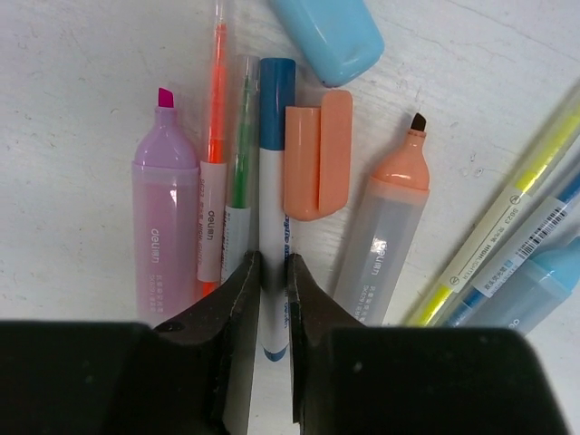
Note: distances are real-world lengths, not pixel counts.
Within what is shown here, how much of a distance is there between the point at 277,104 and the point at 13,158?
10.1 cm

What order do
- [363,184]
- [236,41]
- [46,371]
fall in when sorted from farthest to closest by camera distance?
[363,184] > [236,41] > [46,371]

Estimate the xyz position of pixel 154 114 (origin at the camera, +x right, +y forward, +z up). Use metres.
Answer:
(-0.049, 0.128, 0.039)

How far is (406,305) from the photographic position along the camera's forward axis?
16.2 cm

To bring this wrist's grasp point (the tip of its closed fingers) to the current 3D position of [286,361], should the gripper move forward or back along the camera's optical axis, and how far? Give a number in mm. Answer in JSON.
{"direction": "forward", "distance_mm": 20}

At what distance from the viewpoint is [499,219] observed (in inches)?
5.76

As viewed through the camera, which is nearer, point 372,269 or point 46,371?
point 46,371

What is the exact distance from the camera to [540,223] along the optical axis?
146 mm

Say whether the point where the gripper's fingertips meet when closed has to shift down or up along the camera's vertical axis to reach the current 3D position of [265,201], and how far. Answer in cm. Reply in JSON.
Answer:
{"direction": "up", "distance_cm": 2.5}

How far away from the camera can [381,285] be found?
0.15 metres

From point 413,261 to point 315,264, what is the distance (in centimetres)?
4.3

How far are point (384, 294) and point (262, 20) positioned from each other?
11.5 centimetres

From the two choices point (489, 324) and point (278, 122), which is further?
point (489, 324)

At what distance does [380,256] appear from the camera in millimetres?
141

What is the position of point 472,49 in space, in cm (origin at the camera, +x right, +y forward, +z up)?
(6.6, 12.7, 6.3)

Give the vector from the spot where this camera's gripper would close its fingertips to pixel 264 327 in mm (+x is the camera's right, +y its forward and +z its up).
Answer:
(-5, 4, -29)

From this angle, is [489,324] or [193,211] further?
[489,324]

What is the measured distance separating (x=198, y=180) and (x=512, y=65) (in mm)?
123

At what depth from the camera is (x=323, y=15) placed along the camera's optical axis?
0.11 meters

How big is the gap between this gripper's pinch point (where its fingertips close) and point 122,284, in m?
0.07

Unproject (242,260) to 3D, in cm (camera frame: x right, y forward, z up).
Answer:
(-1.9, 14.0, -1.5)

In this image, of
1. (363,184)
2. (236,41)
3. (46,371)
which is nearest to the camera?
(46,371)

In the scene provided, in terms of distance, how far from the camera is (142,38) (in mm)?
120

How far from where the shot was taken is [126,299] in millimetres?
153

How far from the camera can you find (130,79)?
0.12 m

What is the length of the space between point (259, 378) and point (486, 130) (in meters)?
0.15

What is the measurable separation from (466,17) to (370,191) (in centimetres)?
6.9
